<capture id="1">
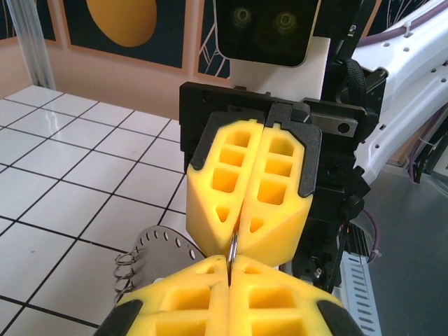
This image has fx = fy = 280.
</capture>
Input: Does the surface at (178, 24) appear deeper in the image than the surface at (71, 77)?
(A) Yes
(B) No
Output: B
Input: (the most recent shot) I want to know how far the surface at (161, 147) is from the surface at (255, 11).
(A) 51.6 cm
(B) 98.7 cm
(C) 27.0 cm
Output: A
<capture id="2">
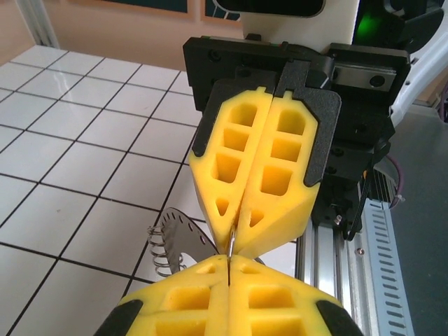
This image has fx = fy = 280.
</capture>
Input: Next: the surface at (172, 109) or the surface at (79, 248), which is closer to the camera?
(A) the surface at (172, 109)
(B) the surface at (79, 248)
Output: B
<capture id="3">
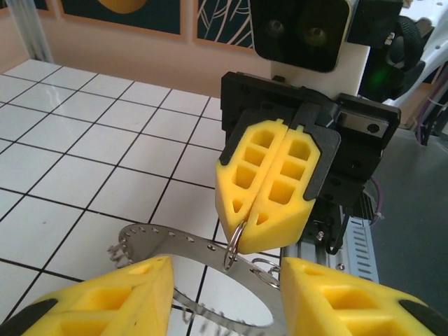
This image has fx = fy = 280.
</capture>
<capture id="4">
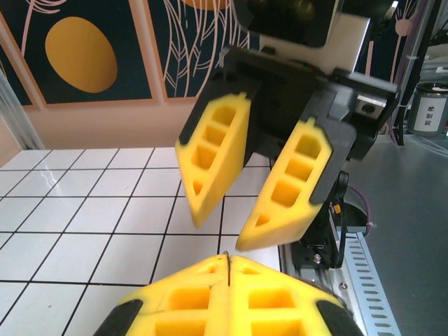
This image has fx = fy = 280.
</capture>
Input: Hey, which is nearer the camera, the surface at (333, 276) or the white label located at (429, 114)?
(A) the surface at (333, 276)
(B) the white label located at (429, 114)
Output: A
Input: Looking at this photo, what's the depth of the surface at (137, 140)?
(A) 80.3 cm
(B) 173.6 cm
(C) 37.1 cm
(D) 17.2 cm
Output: A
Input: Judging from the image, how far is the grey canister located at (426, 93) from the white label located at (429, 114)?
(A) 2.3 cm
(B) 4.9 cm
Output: B
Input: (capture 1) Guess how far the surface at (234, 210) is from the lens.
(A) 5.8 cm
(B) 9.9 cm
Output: B
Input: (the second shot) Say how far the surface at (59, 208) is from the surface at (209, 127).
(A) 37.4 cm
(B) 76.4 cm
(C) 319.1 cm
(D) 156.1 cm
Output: A
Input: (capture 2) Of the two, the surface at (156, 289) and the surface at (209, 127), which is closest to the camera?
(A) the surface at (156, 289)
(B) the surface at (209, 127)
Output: A
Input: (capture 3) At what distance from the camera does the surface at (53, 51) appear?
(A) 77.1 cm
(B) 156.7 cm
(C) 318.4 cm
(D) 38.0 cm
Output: A
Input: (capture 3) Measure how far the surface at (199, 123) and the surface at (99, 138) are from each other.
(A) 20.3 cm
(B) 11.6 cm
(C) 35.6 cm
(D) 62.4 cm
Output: A
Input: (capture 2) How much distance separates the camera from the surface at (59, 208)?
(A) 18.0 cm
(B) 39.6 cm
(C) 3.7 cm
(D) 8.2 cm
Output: B
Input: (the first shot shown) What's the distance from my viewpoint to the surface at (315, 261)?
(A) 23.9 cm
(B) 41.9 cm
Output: B
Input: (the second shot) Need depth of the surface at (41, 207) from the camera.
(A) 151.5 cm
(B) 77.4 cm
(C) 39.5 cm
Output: C
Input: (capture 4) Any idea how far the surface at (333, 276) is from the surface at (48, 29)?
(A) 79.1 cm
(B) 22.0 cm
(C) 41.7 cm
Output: A
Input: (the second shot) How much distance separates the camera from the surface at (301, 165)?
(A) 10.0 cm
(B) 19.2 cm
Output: A
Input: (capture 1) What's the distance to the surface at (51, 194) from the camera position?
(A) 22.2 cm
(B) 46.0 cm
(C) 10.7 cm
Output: B
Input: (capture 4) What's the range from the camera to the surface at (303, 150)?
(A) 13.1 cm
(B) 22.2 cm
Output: A
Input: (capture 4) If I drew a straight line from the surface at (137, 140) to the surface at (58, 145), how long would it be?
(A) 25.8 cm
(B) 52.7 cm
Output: A
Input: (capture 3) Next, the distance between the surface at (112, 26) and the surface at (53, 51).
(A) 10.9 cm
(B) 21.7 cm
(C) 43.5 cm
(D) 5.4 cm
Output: B
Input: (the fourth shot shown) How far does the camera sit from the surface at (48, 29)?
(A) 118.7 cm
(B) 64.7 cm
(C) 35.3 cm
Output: B
